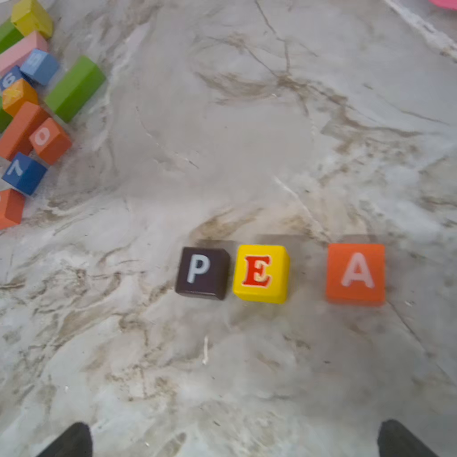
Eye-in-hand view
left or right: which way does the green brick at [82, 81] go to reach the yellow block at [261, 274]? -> right
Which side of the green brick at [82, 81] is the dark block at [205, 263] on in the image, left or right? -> right
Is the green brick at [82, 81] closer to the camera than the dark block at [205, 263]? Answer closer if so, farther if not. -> farther
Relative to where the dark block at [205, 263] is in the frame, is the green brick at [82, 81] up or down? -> up
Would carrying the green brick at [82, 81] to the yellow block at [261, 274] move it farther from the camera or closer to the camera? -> closer
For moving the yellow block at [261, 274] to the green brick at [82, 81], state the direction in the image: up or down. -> up
